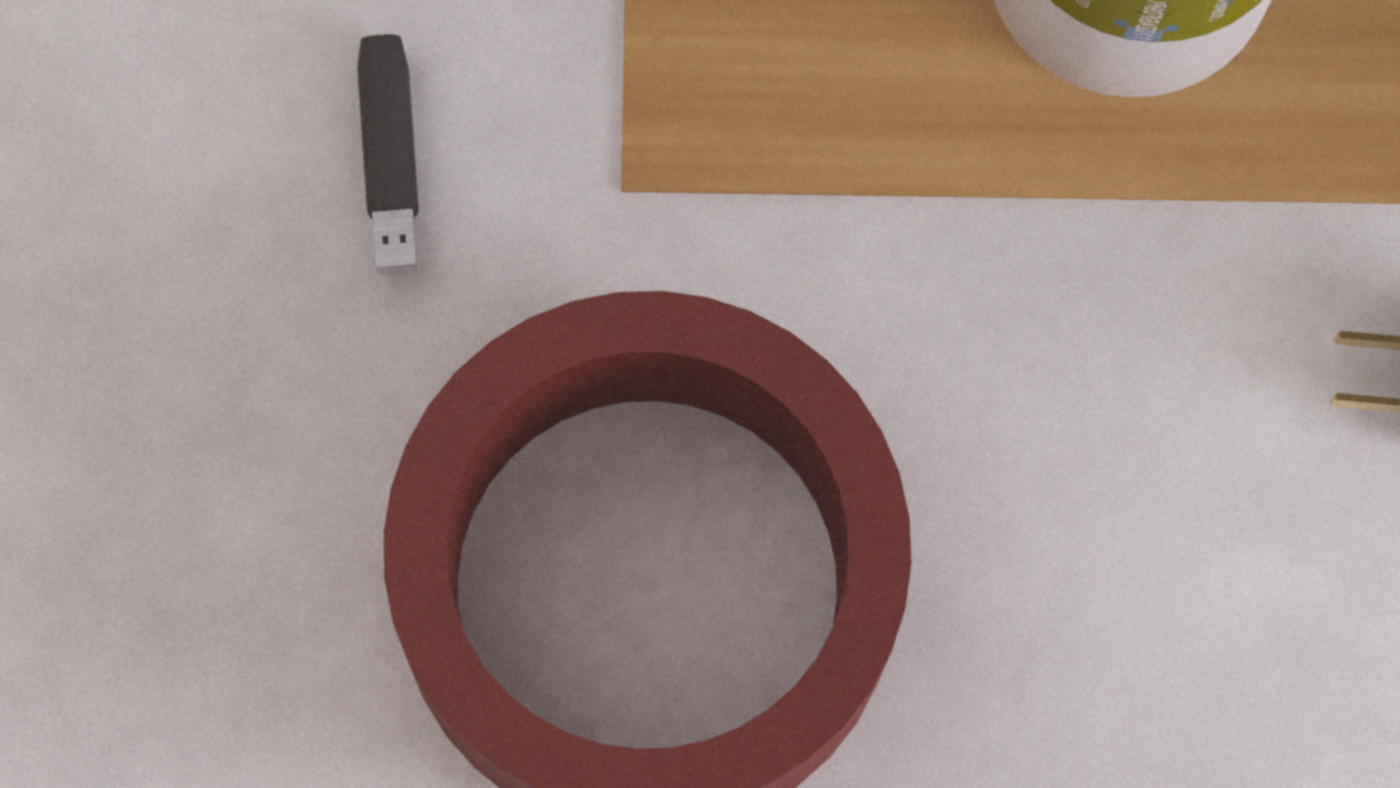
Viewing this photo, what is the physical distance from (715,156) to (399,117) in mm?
65

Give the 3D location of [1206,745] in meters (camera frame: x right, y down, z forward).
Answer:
(0.101, 0.070, 0.813)

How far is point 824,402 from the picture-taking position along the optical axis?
2.549 ft

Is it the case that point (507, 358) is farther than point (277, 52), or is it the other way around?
point (277, 52)

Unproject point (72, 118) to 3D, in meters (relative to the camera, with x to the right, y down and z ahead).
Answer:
(-0.128, -0.056, 0.836)

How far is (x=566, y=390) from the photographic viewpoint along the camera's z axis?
2.615 feet

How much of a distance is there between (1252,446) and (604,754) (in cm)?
15.5

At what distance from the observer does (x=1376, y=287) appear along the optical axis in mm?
832

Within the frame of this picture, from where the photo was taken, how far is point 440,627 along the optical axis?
0.767 metres

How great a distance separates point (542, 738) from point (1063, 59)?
17.9 centimetres

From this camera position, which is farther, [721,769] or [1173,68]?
[1173,68]

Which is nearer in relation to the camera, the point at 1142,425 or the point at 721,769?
the point at 721,769

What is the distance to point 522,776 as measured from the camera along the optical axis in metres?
0.762

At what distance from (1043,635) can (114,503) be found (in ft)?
0.618

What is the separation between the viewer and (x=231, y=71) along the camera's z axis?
2.750 feet

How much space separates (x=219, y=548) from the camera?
0.818m

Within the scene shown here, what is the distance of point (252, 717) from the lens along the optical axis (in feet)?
2.663
